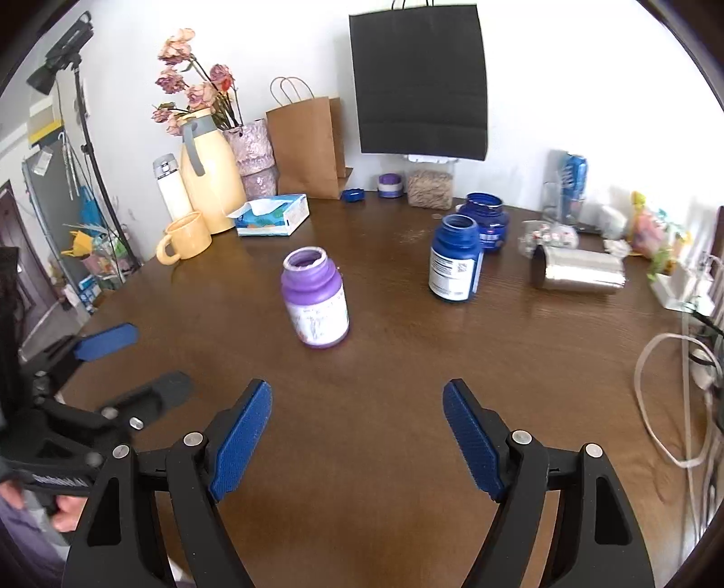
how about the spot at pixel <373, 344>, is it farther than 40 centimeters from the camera no
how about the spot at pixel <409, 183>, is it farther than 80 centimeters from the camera no
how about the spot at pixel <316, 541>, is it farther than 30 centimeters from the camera no
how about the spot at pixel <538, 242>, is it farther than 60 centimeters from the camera no
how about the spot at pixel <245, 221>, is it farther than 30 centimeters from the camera yes
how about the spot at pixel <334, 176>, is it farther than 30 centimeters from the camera yes
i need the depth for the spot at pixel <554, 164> 44 centimeters.
